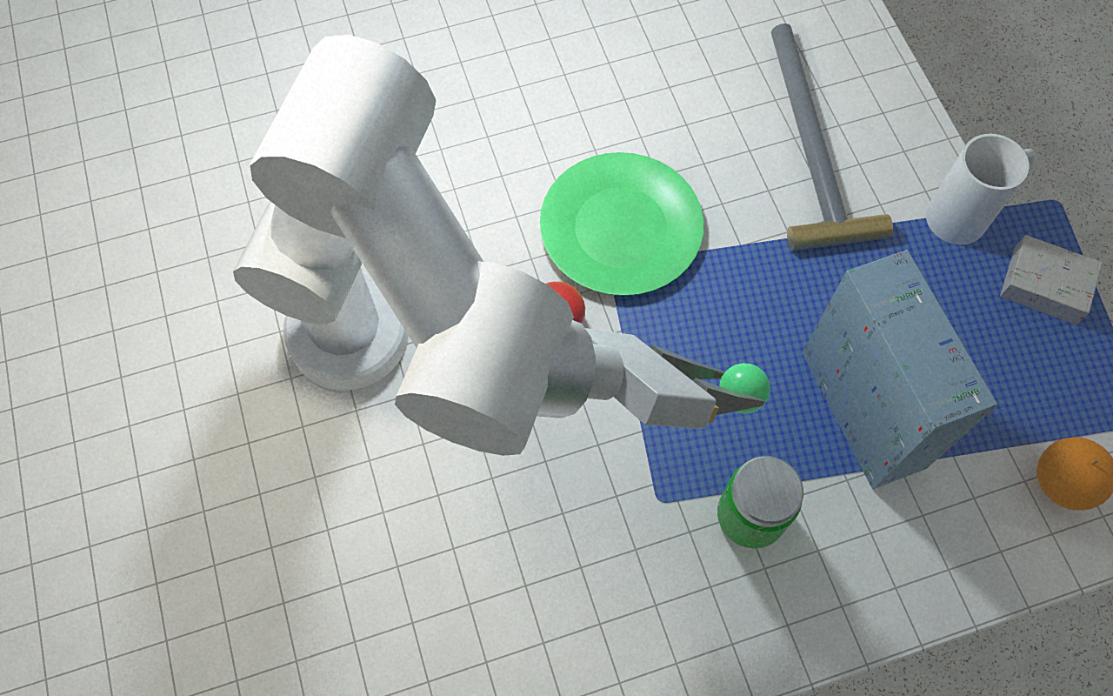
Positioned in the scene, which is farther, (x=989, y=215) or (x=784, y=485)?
(x=989, y=215)

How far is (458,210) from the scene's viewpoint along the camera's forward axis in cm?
116.9

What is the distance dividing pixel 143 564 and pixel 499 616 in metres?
0.35

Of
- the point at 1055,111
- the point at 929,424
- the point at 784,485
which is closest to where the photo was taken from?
the point at 929,424

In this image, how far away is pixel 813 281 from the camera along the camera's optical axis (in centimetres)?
113.2

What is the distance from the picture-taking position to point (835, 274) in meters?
1.14

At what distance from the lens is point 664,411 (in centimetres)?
76.3

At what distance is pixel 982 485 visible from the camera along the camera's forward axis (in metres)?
1.04

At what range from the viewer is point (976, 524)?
1.03 meters

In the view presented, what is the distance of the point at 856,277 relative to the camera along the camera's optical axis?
36.37 inches

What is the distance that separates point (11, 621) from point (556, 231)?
2.184ft

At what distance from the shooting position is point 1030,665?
5.107 ft

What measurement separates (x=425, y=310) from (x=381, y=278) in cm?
4.0

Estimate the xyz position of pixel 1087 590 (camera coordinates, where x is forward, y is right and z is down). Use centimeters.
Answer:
(100.0, 51.1, 23.3)

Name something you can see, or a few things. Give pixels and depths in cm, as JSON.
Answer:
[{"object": "box", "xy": [1051, 279], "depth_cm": 109.8}, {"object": "ball", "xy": [747, 383], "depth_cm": 86.6}]

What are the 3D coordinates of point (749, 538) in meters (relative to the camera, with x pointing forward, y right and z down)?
(0.977, 0.182, 0.179)

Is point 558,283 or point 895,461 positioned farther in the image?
point 558,283

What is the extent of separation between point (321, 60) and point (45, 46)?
738 mm
